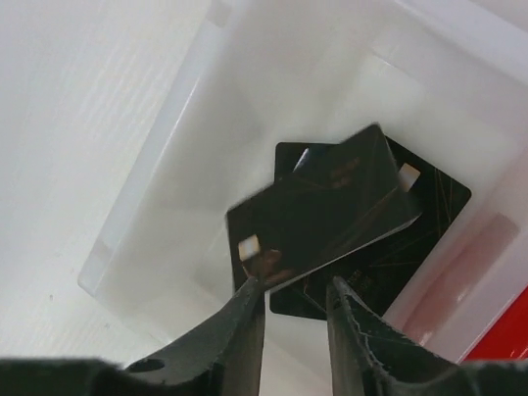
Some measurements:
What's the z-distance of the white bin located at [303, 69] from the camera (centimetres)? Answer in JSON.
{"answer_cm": 19.0}
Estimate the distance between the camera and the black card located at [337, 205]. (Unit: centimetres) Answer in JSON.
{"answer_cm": 16.9}
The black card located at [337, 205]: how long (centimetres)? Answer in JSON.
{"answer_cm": 7.6}
